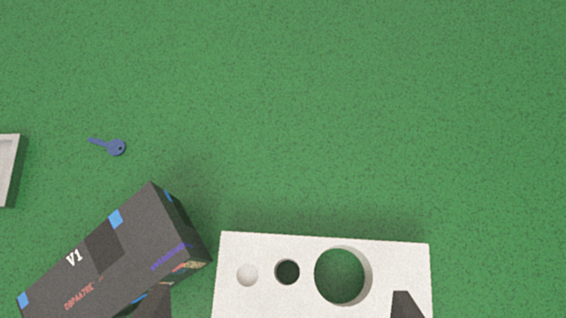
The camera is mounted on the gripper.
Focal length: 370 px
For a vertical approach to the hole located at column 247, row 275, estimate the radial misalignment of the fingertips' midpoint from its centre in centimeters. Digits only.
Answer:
3.8
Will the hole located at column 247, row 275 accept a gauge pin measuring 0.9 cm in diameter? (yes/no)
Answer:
Yes
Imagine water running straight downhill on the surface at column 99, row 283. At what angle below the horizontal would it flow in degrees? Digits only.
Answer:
25
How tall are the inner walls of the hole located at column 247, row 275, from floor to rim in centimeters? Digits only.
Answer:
0.7
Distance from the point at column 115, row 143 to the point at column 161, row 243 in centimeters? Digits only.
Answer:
15.6
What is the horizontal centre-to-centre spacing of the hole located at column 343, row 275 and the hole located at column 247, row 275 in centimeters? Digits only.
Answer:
8.0
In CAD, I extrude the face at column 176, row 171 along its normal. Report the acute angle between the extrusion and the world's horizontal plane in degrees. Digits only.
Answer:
90
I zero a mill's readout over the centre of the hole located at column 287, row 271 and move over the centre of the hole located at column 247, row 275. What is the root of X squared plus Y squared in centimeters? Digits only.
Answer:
3.3
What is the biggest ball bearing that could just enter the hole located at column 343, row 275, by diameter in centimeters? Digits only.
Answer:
5.0
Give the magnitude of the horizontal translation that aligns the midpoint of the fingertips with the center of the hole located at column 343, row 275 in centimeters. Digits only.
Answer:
4.6
